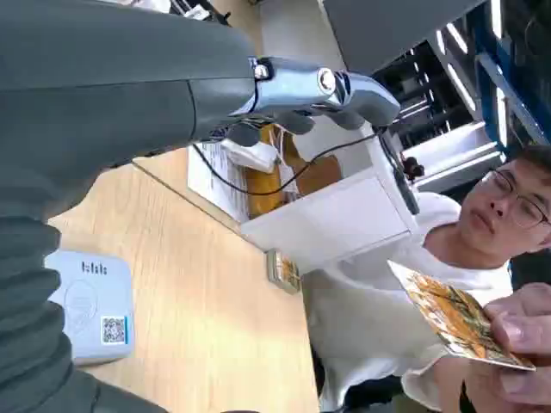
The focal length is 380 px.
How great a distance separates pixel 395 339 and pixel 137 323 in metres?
0.495

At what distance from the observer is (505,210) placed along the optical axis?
0.590 metres

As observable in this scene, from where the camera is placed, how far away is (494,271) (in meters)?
0.651

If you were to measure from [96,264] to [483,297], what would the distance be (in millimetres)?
615

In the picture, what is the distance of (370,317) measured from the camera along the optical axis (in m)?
0.696

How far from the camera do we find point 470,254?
0.658m

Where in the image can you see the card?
(457, 317)

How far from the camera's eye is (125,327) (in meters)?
0.306

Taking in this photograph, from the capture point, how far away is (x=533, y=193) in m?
0.563

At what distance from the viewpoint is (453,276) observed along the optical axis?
2.165 ft

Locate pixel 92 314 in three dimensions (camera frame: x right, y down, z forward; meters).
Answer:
(-0.135, 0.080, 0.286)

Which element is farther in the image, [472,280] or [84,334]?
[472,280]

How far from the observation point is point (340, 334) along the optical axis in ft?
2.377

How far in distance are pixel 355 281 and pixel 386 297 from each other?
0.226 feet

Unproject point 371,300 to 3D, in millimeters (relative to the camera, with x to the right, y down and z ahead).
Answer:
(183, 179, 699)

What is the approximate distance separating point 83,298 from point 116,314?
3.1cm
